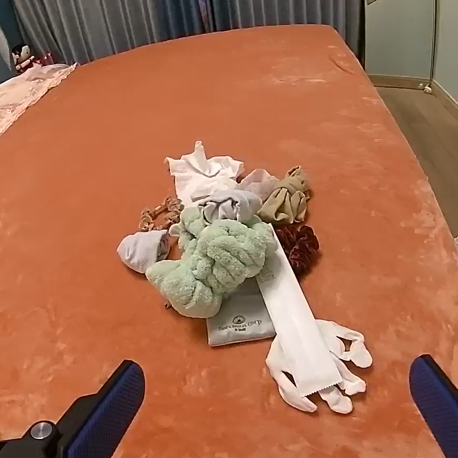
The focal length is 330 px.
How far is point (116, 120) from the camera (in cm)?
75.6
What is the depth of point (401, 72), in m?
1.85
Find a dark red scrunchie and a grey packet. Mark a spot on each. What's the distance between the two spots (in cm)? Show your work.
Dark red scrunchie: at (300, 246), depth ≈ 40.3 cm
Grey packet: at (239, 325), depth ≈ 36.3 cm
Difference in the image plane ≈ 11.6 cm
Depth difference = 40.3 - 36.3 = 4.0 cm
Straight-line distance = sqrt(difference in the image plane^2 + depth difference^2) = sqrt(11.6^2 + 4.0^2) = 12.3 cm
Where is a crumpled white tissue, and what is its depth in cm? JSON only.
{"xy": [202, 174], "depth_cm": 54.9}
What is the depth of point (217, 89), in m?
0.79
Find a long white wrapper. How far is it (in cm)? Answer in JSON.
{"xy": [297, 314], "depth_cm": 34.3}
